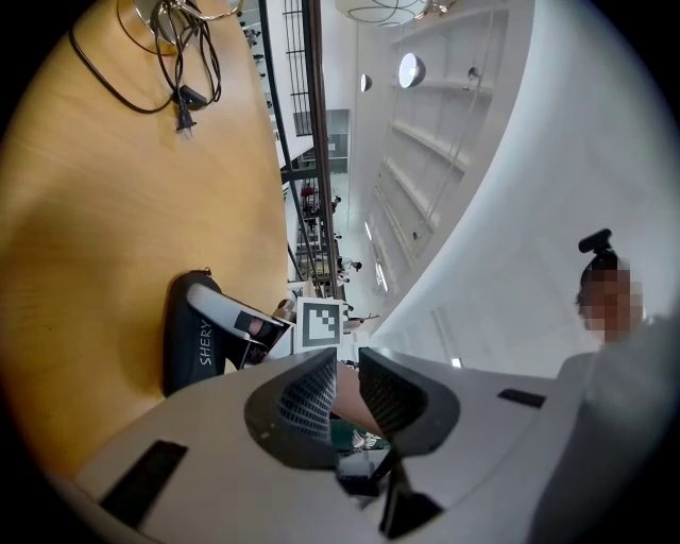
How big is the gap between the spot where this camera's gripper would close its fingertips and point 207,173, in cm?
31.0

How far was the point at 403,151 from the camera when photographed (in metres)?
4.356

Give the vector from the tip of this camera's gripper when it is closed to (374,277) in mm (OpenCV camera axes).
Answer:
(1153, 192, 5533)

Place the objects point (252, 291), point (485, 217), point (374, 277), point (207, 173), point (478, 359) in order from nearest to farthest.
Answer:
point (207, 173) → point (252, 291) → point (485, 217) → point (478, 359) → point (374, 277)

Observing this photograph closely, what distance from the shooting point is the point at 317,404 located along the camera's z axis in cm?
7.9

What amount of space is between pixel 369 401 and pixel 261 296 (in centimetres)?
39.2

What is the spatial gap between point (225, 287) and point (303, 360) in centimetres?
25.8

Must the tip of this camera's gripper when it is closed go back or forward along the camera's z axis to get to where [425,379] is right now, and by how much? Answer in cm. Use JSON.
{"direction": "back", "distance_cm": 4.9}

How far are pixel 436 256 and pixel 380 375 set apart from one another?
6.759 ft

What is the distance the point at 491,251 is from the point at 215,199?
7.591 ft

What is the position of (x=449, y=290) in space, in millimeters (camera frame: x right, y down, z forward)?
(1637, 299, 2166)

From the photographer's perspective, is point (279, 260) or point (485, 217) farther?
point (485, 217)

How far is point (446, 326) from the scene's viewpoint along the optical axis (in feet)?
10.277

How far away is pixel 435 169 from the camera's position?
3.204 m

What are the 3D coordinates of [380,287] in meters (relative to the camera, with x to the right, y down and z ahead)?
(1.393, 0.589, 5.631)

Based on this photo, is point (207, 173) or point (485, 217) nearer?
point (207, 173)

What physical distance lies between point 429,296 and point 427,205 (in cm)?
259.2

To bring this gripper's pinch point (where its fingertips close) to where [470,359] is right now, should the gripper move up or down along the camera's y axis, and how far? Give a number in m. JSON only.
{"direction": "down", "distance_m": 1.674}

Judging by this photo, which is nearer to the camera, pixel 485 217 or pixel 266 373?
pixel 266 373

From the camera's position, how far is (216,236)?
22.7cm

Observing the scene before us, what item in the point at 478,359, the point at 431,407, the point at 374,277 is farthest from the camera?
the point at 374,277

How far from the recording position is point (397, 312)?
9.419 feet

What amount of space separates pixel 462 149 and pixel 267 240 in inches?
157.36

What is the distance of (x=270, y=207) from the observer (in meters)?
0.449

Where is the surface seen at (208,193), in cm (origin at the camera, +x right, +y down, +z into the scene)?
(-21.1, -12.3, 19.8)

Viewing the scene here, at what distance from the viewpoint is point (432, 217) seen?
3491 millimetres

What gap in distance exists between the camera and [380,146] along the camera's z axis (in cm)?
450.8
